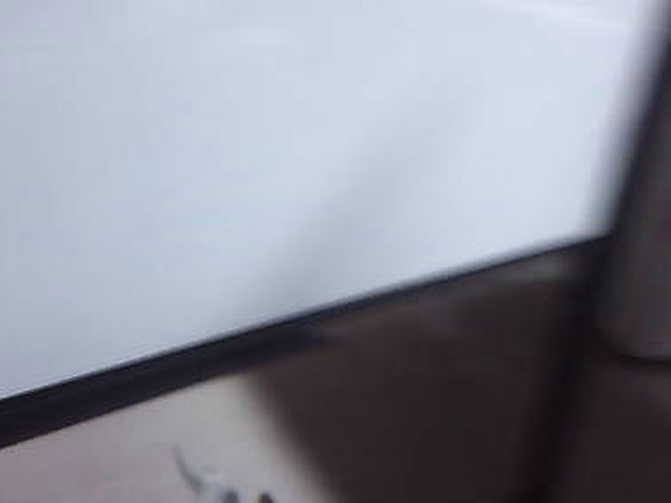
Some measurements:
Who's closer to the camera, the point at x=577, y=470 or the board at x=181, y=38? the board at x=181, y=38
Find which of the point at x=165, y=191 and the point at x=525, y=441 lies farther from the camera. the point at x=525, y=441
The point at x=222, y=311 — depth? 53.7 centimetres
Distance of the board at x=181, y=38 relative to the point at x=577, y=470? 124.5 centimetres
How far does the point at x=157, y=286 lie from the point of view of this shot? 50.3 centimetres
Measure how far the point at x=618, y=464 and the point at x=157, y=286 are from each other. 120.8 centimetres
How far does the point at x=618, y=464 lie from the point of view of this shot? 148.1 centimetres
How far into the scene is the point at x=195, y=416, counting from the camera? 152.7 centimetres
